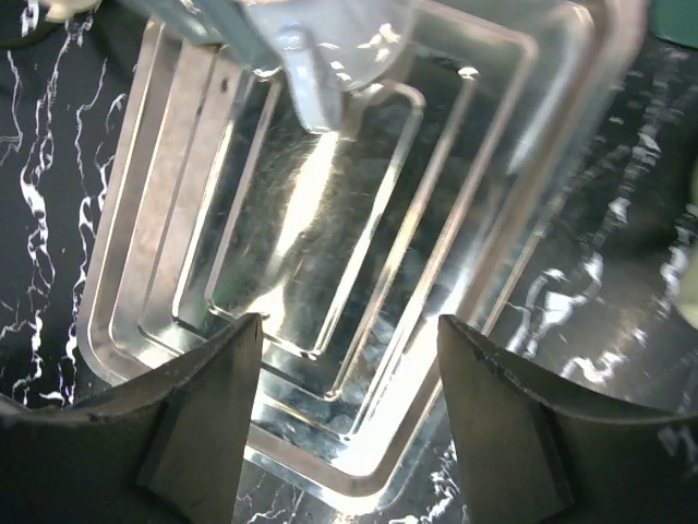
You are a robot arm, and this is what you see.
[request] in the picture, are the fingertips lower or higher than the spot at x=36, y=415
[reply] The fingertips are higher in the picture.
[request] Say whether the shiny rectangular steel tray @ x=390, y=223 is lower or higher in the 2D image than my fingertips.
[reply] In the 2D image, the shiny rectangular steel tray @ x=390, y=223 appears higher than the fingertips.
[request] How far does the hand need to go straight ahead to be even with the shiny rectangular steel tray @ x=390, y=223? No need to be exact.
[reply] Only counting the approach direction, the shiny rectangular steel tray is forward of the fingertip plane by 10 cm.
